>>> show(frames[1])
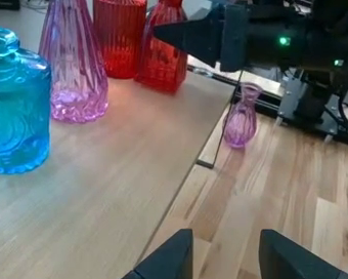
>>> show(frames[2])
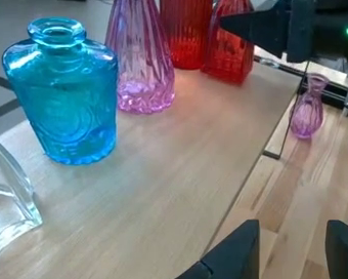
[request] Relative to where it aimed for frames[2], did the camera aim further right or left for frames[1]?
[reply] right
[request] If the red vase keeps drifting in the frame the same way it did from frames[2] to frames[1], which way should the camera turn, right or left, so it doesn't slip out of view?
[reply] left
